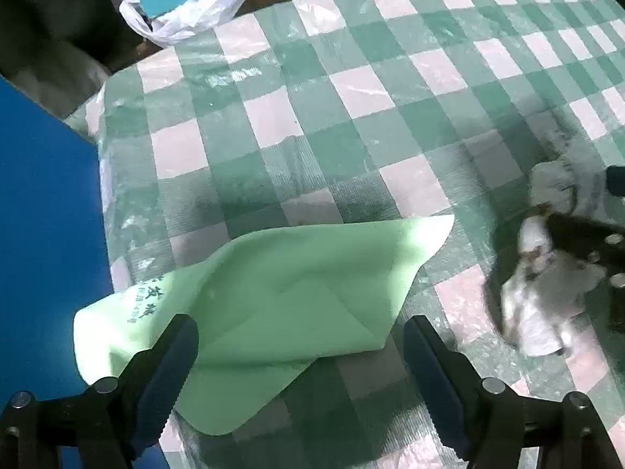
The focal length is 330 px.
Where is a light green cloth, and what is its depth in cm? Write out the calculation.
Location: (278, 293)
Opposite edges: (240, 237), (301, 372)
Span in the image = √((301 − 240)² + (372 − 237)²) = 148 px
Physical span ≈ 6.8 cm
Distance from the camera = focal length × physical span ÷ span in the image = 330 × 6.8 ÷ 148 = 15.2 cm
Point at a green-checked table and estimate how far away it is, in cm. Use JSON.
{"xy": [354, 111], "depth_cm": 18.2}
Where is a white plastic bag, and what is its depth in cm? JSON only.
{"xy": [188, 10], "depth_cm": 30.5}
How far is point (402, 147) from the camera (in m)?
0.18
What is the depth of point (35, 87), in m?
0.43
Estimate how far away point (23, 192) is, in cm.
10.6
